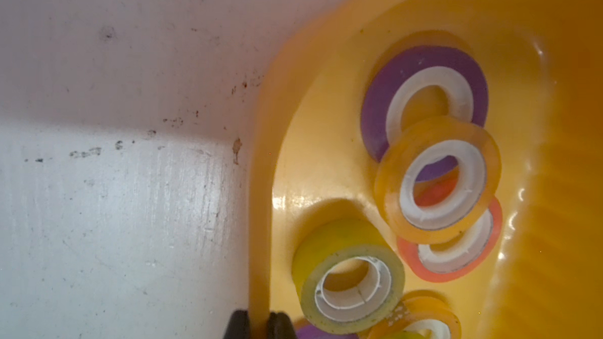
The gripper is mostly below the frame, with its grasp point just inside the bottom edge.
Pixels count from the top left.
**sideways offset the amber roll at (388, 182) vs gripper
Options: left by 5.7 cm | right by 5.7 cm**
right by 5.7 cm

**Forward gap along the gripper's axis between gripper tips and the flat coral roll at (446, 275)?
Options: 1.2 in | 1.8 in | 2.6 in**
2.6 in

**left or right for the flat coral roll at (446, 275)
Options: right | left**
right

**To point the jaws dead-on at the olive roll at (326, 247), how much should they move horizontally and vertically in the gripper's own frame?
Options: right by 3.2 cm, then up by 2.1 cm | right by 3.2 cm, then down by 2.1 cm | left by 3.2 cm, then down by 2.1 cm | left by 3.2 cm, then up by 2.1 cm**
right by 3.2 cm, then down by 2.1 cm

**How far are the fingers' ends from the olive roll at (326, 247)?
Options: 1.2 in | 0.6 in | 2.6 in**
2.6 in

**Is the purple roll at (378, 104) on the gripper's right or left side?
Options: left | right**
right

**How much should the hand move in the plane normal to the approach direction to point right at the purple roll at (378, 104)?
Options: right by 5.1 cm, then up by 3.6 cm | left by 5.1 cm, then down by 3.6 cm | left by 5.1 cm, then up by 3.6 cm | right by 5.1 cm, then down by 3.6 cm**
right by 5.1 cm, then up by 3.6 cm

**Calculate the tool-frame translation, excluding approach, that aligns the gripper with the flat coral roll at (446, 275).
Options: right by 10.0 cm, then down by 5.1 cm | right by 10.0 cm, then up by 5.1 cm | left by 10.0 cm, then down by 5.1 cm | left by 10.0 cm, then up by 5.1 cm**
right by 10.0 cm, then down by 5.1 cm

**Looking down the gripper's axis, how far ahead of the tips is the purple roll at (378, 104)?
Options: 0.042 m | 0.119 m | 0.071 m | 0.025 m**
0.071 m

